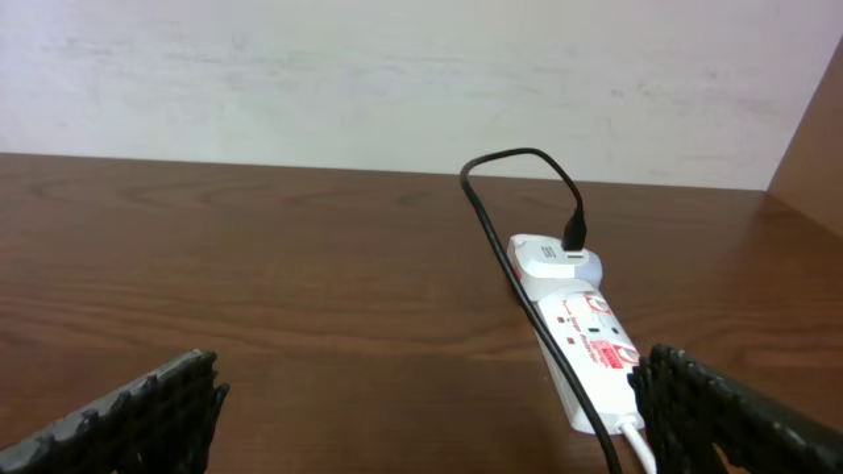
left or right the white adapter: Right
